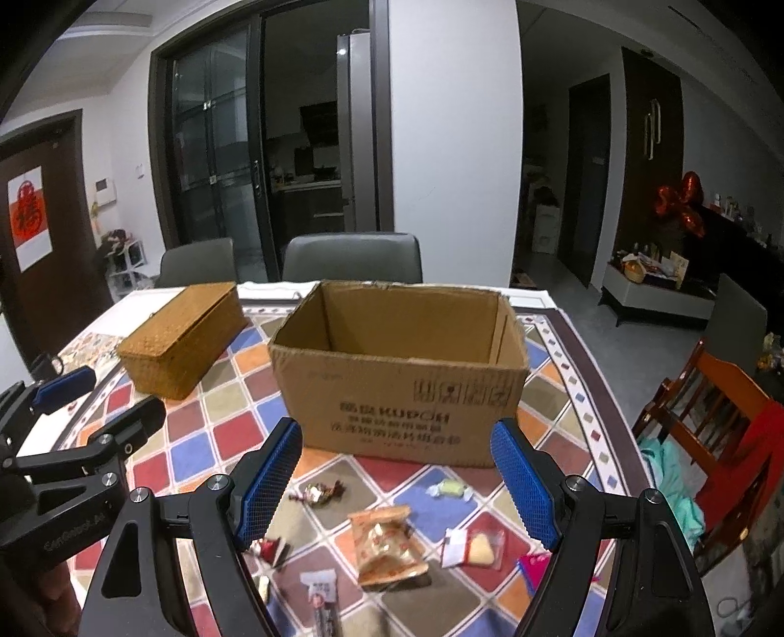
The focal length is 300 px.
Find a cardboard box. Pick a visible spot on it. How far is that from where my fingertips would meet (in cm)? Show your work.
Where the fingertips would meet: at (399, 420), depth ~ 12.9 cm
Cardboard box: at (385, 370), depth ~ 23.9 cm
Ahead = object depth - fingertip depth = 23.9 - 12.9 = 11.0 cm
Right of the fingertips ~ -1.0 cm
Down from the fingertips ~ -1.0 cm
Straight-line distance = sqrt(ahead**2 + right**2 + down**2) = sqrt(11.0**2 + (-1.0)**2 + (-1.0)**2) = 11.1 cm
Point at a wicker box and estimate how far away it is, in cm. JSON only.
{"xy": [178, 343], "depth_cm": 37.6}
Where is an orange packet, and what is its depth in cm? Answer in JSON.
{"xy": [387, 556], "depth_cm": 20.2}
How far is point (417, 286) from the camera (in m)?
0.351
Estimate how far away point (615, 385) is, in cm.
136.7
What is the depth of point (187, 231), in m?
1.572
